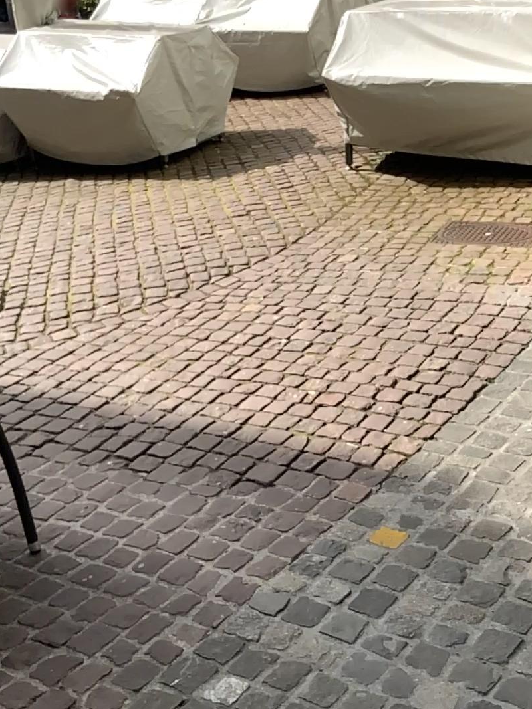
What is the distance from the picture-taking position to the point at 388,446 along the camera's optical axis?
3462 mm

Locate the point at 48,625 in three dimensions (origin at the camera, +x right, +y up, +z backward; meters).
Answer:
(-0.54, -0.68, -2.71)

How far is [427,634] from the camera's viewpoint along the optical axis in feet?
8.25

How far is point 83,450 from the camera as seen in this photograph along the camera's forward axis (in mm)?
3645

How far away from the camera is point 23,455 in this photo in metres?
3.64

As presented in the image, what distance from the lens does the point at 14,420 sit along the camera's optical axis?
12.8 ft

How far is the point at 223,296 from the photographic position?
4946 mm

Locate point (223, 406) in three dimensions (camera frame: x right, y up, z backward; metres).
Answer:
(-0.15, -0.19, -3.88)

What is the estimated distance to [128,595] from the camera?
2.81m

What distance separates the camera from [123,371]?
425 cm

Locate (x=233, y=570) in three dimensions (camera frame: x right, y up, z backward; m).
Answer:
(-0.09, -0.58, -2.87)

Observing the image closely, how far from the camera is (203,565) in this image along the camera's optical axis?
2914 millimetres
